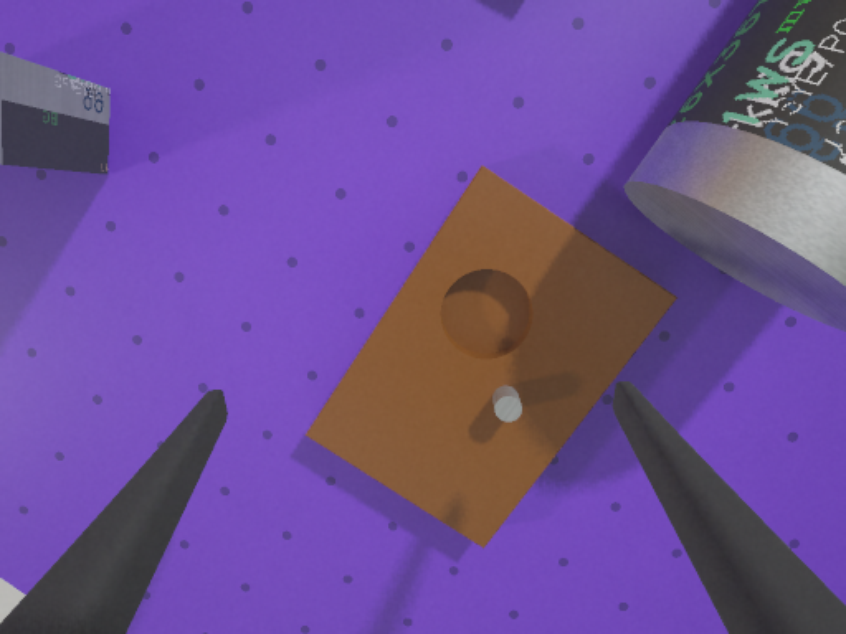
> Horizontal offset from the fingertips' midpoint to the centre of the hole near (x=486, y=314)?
0.02 m
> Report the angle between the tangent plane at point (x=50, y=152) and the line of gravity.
0°
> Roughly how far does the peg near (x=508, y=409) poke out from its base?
0.01 m
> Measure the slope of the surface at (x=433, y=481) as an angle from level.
0°
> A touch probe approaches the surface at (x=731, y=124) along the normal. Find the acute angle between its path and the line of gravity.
55°
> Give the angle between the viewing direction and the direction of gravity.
12°
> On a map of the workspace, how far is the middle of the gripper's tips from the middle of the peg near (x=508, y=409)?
0.03 m
